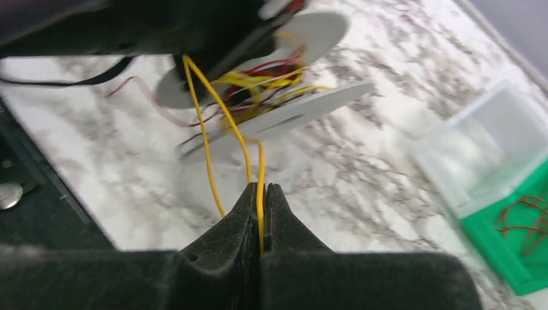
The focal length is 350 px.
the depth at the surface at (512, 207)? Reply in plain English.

519 millimetres from the camera.

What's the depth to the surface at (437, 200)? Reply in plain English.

It's 501 millimetres away.

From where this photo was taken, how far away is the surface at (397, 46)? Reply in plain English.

I'd estimate 579 millimetres.

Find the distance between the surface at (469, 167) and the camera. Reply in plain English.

It's roughly 530 millimetres from the lens.

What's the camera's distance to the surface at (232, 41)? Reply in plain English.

178 millimetres or so.

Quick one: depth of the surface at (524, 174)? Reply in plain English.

Around 453 millimetres.

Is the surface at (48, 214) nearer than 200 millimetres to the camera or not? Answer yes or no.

No.

